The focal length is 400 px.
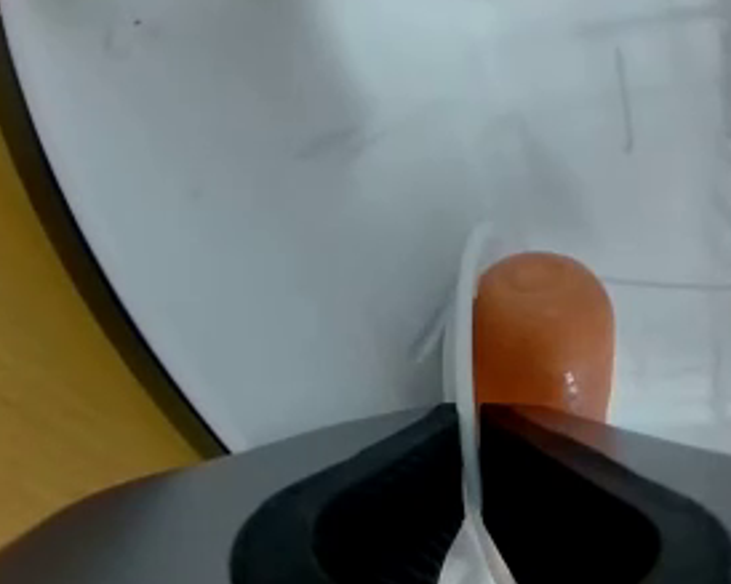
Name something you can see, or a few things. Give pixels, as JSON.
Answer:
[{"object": "white plate", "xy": [468, 332]}]

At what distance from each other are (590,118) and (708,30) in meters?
0.08

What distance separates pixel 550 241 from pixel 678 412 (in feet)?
0.63

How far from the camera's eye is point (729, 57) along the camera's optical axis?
0.12 m

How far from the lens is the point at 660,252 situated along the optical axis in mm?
201

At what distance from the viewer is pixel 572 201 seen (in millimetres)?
207

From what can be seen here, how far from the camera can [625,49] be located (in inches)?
5.74

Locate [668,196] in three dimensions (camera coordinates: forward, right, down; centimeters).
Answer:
(17.9, 16.8, -4.9)

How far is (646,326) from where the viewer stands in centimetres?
23.4

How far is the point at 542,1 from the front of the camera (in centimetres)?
15.0

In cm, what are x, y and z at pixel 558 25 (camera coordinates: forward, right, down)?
(15.4, 9.1, -13.1)

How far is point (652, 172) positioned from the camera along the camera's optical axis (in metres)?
0.18

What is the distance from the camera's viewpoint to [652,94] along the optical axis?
15.2cm

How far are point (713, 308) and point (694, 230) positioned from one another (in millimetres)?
64
